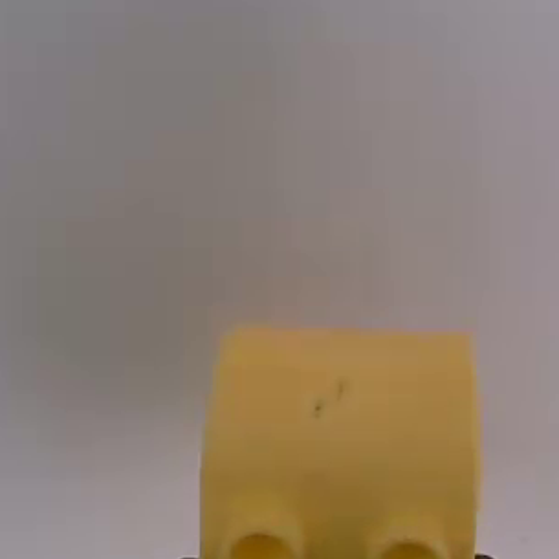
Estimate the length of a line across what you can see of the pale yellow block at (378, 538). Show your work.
Actual size ≈ 3.2 cm
Opposite edges: (202, 533), (473, 541)
Apparent size = √((473 - 202)² + (541 - 533)²) = 271 px
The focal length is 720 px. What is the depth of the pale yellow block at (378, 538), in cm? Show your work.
Depth = focal length × actual size / apparent size = 720 × 3.2 / 271 = 8.5 cm
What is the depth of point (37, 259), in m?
0.12
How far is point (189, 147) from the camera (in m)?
0.12
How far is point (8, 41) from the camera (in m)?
0.11
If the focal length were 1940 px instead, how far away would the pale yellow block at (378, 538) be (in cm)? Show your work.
Depth = focal length × actual size / apparent size = 1940 × 3.2 / 271 = 22.9 cm
